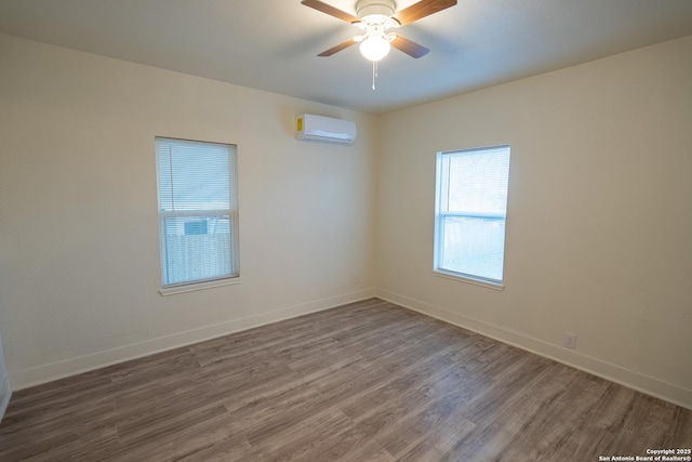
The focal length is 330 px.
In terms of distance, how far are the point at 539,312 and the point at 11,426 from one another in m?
4.08

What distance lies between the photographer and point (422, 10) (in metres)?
1.68

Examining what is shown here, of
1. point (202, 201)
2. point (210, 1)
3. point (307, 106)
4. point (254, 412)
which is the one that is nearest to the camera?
point (210, 1)

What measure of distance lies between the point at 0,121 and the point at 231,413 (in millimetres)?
2600

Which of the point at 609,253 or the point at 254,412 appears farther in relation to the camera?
the point at 609,253

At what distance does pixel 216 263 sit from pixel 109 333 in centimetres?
106

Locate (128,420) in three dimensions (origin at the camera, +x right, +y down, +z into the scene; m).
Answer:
(-1.42, 1.24, 2.15)

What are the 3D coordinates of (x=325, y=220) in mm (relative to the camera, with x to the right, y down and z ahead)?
(-255, -138, 4184)

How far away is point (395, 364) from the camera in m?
2.89

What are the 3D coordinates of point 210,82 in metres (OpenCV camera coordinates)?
(-1.30, -1.42, 3.15)

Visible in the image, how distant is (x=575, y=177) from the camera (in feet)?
9.16

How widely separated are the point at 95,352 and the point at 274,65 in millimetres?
2850

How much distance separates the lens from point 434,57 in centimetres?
261

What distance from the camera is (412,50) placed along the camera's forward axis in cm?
205

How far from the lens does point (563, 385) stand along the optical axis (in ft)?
8.39

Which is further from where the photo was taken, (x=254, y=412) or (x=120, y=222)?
(x=120, y=222)

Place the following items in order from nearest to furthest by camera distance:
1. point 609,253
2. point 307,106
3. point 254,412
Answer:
1. point 254,412
2. point 609,253
3. point 307,106

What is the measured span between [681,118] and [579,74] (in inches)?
31.1

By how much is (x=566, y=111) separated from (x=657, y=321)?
1.78 m

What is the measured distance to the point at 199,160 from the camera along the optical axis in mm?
3217

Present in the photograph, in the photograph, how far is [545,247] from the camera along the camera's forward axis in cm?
302

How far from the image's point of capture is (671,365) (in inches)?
93.9

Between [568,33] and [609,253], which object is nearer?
[568,33]
